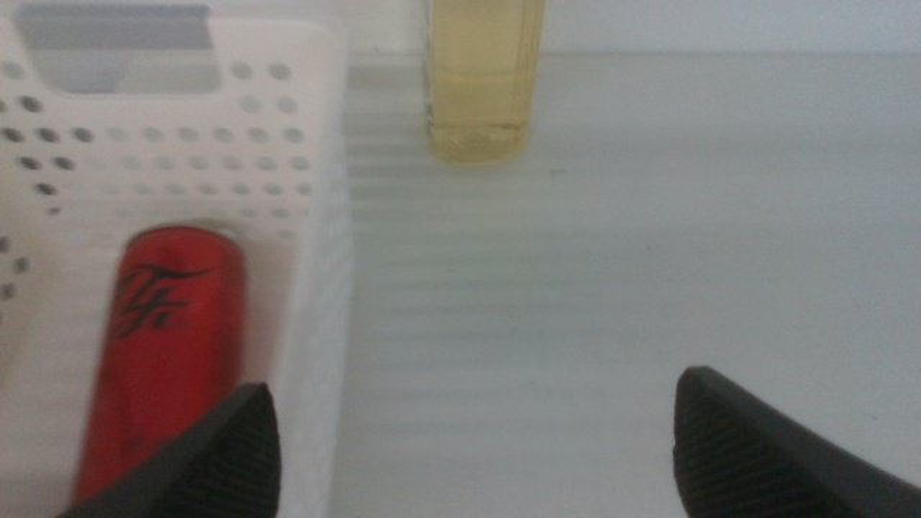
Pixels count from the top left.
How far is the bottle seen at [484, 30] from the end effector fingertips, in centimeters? ~27.0 cm
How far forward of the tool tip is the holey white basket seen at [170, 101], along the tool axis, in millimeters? ~181 mm
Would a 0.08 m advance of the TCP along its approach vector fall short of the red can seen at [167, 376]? yes
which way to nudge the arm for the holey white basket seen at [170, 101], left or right left
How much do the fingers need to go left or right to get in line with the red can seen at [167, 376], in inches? left by 4.8 in
